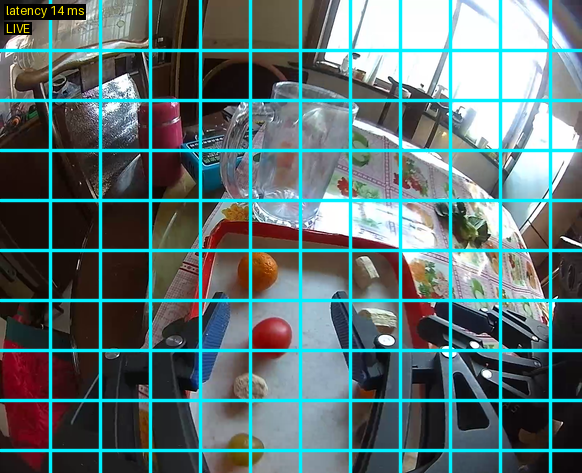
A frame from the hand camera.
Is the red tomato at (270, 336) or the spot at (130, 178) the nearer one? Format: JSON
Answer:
{"value": "red tomato at (270, 336)"}
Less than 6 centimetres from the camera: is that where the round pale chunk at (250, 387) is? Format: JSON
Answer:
{"value": false}
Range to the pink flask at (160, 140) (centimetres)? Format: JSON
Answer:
{"value_cm": 25.9}
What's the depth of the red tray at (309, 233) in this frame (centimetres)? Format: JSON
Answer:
{"value_cm": 22.0}
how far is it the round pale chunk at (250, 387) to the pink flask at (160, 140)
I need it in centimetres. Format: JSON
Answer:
{"value_cm": 30.9}
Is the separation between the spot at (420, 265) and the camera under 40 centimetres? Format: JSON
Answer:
{"value": true}
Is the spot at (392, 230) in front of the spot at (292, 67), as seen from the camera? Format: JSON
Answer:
{"value": true}
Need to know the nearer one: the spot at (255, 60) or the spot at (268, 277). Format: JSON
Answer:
{"value": "spot at (268, 277)"}
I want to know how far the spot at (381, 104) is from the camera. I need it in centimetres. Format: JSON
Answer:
{"value_cm": 118.5}
